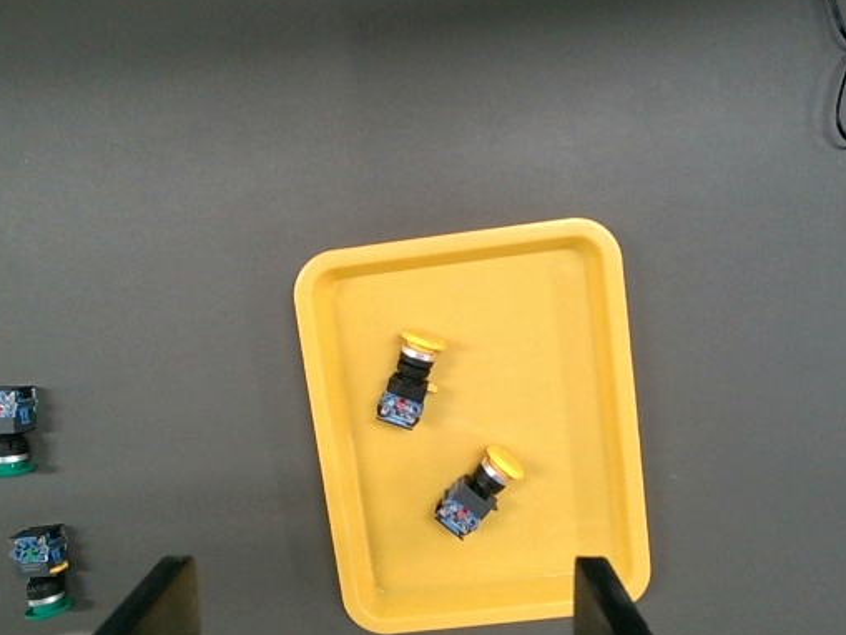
**Hey, how wide's the yellow tray at (531, 376)? Answer in cm. Just the number.**
26.1

